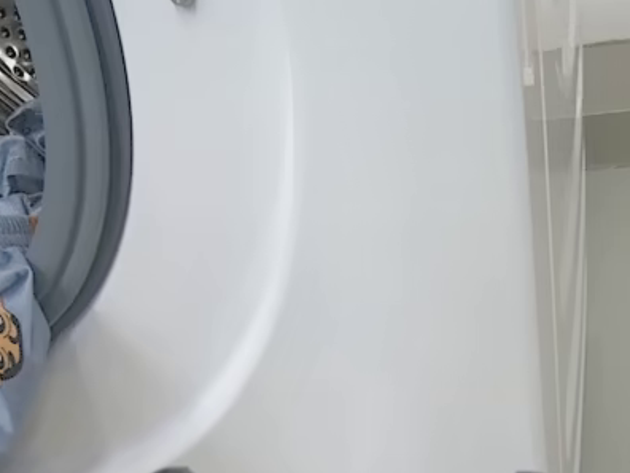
1. How far do you reckon the surface at (104, 397) is from the surface at (325, 360)? Report lengths in millimetres. A rough figure will do.
around 127 mm
2. How far is the surface at (471, 424) from where the picture was taken? Report lengths in millimetres. A rough figure will do.
around 280 mm
3. Need the camera-distance difference: the surface at (19, 230) minus the surface at (355, 414). Report lengths in millimetres. A rough figure will do.
around 46 mm
4. which one closer to camera, the surface at (506, 413) or the surface at (104, 397)?
the surface at (506, 413)
5. Camera distance of the surface at (140, 346)? Report lengths in millimetres. A rough figure will do.
around 331 mm
6. I want to know how far the surface at (325, 360) is from the camera. Report lengths in millimetres. A rough figure will do.
around 282 mm
7. Measure the straight-line distance from the surface at (471, 424) to the surface at (506, 413). Report lengths in millimetres. A rough figure will do.
around 14 mm
